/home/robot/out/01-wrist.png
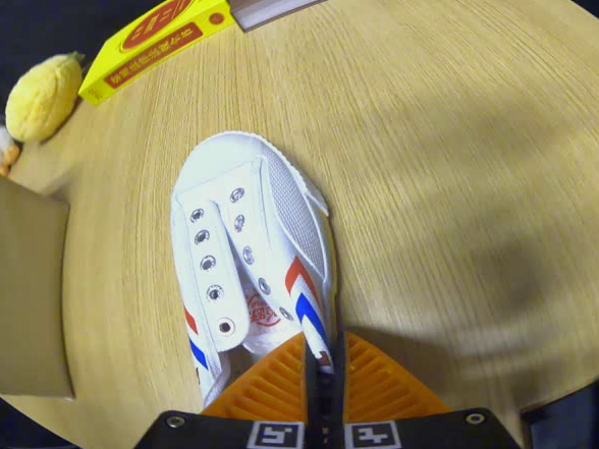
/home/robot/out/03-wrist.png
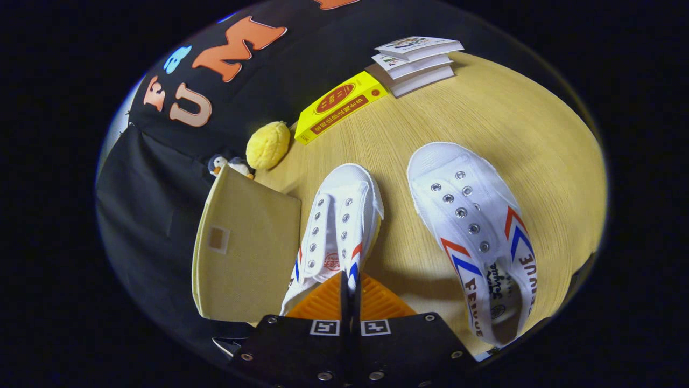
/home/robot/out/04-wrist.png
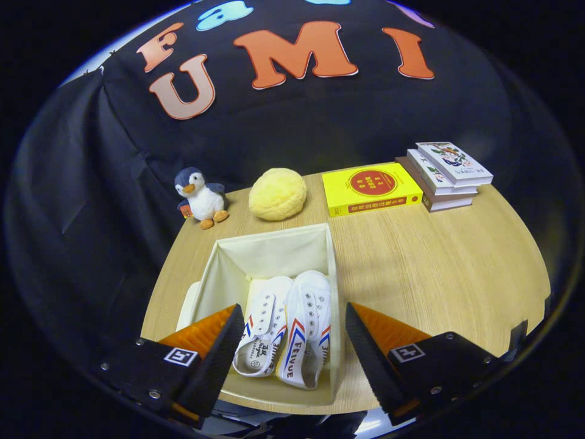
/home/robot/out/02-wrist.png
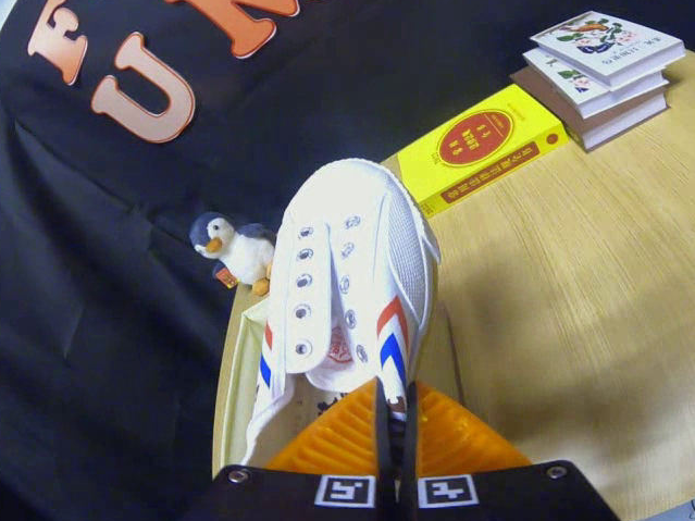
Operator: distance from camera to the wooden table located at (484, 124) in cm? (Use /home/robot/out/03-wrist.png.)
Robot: approx. 16.6 centimeters
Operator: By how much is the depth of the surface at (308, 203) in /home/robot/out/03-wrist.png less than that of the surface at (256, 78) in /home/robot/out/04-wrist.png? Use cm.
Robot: 20.7 centimeters
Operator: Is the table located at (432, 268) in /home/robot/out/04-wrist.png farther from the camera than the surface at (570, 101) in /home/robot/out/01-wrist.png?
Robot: yep
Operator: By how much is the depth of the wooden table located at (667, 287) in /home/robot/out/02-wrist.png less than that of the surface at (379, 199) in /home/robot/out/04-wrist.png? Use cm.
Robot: 24.5 centimeters
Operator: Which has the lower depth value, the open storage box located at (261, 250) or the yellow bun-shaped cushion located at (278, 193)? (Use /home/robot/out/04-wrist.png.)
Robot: the open storage box
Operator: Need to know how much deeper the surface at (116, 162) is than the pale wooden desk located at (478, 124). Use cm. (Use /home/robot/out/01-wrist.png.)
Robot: approx. 14.1 centimeters
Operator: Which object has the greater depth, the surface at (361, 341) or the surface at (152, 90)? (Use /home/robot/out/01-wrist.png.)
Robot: the surface at (152, 90)
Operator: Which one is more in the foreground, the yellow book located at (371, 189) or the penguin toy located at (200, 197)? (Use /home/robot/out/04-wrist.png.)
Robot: the yellow book
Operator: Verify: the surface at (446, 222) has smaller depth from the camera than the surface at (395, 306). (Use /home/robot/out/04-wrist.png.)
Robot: nope
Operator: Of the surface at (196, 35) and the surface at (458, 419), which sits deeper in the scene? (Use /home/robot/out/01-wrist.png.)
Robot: the surface at (196, 35)
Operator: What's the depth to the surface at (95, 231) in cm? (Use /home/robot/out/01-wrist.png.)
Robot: approx. 29.2 centimeters
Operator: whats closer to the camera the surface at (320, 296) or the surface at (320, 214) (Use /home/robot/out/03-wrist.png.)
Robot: the surface at (320, 296)
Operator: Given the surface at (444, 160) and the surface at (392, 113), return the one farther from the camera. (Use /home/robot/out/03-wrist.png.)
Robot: the surface at (392, 113)
